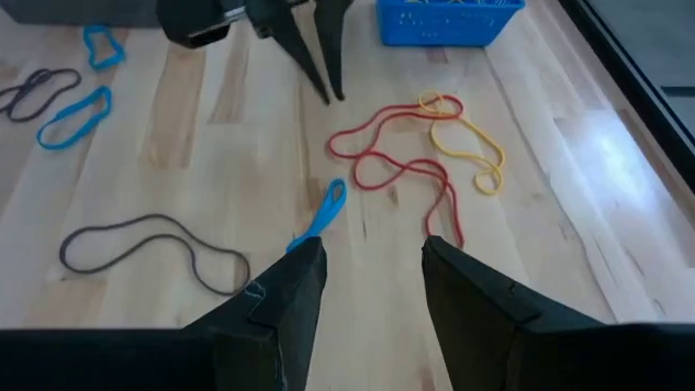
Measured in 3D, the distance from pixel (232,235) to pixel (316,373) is 12 cm.
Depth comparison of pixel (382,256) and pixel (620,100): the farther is pixel (620,100).
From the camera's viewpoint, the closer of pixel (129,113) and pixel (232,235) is pixel (232,235).
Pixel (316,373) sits 23 cm from the camera.
